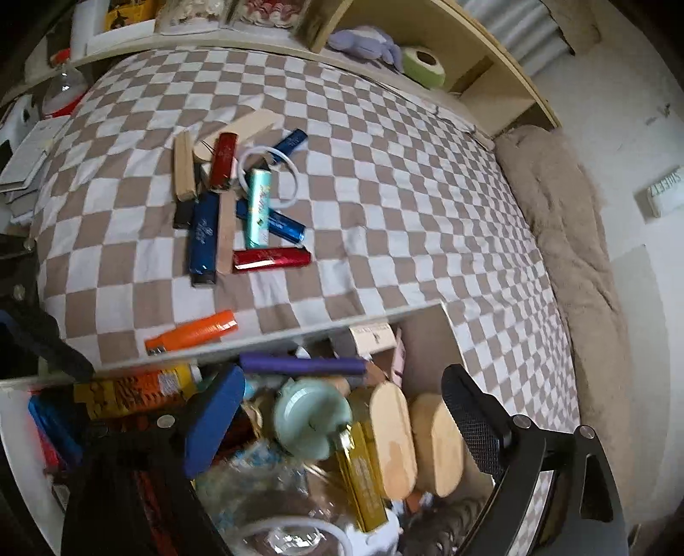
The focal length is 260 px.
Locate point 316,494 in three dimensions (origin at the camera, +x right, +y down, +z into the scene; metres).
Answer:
(-0.016, 0.112, 0.116)

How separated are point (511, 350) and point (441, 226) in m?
0.258

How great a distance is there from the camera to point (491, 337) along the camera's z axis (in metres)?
0.389

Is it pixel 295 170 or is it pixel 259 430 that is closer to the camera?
pixel 259 430

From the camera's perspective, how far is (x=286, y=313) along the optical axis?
0.244 metres

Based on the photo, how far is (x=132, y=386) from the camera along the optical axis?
0.320 feet

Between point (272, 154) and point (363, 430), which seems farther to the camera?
point (272, 154)

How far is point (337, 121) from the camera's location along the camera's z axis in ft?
1.195

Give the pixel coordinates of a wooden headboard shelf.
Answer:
[470,55]

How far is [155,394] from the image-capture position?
0.103 metres

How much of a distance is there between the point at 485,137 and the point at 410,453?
89.7cm

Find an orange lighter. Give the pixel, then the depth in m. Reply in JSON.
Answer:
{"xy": [192, 334], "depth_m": 0.188}

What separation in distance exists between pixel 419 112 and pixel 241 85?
0.440 meters

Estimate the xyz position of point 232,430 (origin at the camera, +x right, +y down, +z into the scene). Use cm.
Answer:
(-5.9, 7.2, 11.7)

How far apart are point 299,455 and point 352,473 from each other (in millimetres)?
33

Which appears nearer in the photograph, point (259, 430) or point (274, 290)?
point (259, 430)

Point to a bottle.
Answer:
[63, 90]

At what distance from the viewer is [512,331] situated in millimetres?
425

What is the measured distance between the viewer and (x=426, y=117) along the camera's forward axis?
0.535 m

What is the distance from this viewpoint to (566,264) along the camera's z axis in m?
0.596
